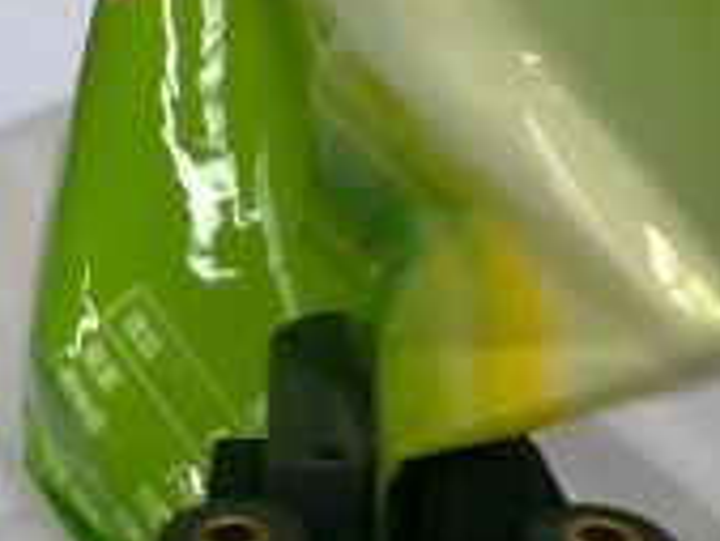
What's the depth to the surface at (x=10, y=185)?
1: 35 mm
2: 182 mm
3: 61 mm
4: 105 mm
2: 182 mm

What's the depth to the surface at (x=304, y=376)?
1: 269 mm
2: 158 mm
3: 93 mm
3: 93 mm

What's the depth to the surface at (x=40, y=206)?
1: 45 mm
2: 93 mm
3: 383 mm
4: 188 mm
4: 188 mm

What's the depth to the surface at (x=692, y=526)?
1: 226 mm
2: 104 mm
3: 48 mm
1: 226 mm

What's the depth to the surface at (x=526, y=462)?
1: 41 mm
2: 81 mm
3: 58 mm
2: 81 mm

